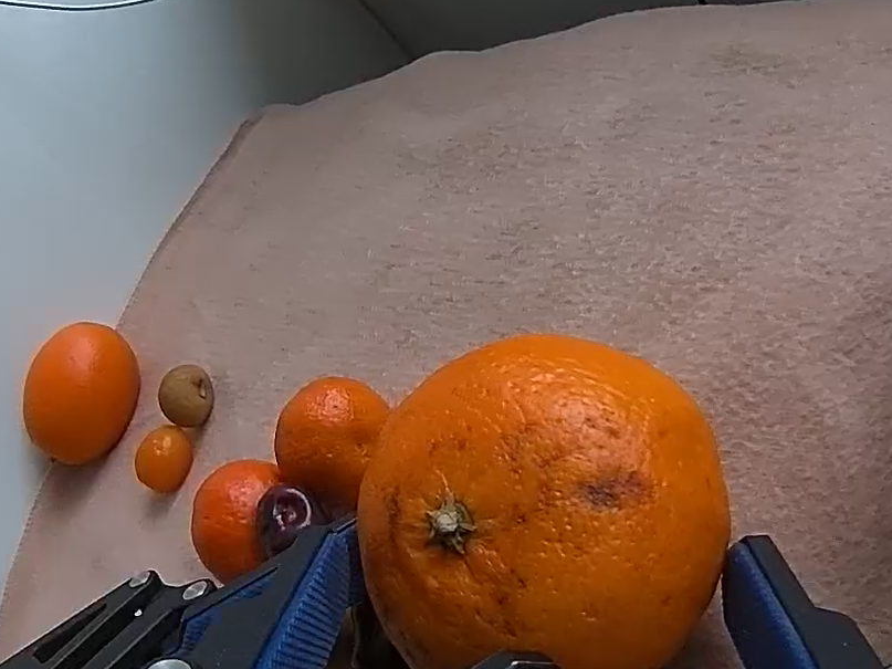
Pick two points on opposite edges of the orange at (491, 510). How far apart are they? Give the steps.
Physical span ≈ 6.4 cm
Endpoints: (361, 490), (725, 547)
Apparent span = √((725 - 361)² + (547 - 490)²) = 368 px
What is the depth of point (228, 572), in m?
0.177
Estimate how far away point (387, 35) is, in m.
0.491
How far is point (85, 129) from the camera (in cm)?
31.8
